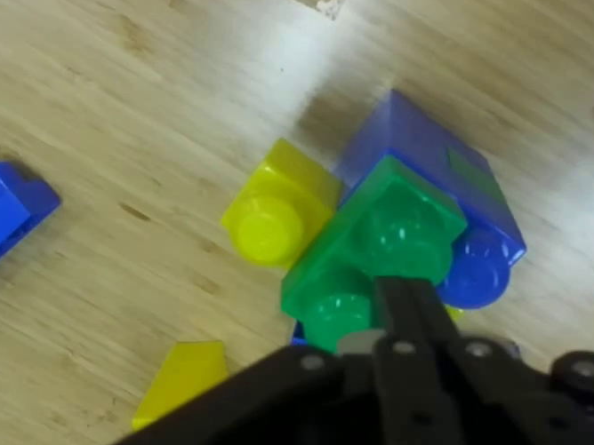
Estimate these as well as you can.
Pixel <154, 326>: how much farther than the green block at pixel <379, 226>? A rough figure will do.
Answer:
205 mm
I'd like the distance from the camera to pixel <233, 175>. A rough figure will do.
Answer:
352 mm
Q: distance between the green block at pixel <379, 226> and pixel <73, 251>? A rough figure will do.
Answer:
251 mm
Tell me the distance between the camera and pixel <375, 394>. A rough figure will do.
Answer:
109 mm
